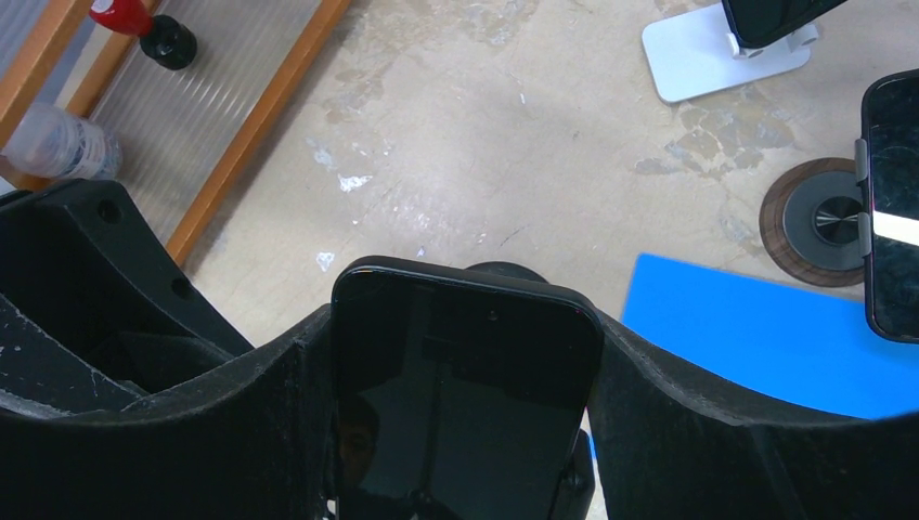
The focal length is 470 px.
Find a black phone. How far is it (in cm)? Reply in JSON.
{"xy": [889, 143], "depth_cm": 25.9}
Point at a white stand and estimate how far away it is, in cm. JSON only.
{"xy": [700, 62], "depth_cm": 35.5}
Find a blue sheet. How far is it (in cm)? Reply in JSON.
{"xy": [786, 340], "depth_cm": 33.5}
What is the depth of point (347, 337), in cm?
12.8
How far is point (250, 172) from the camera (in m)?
0.42
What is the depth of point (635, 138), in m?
0.37
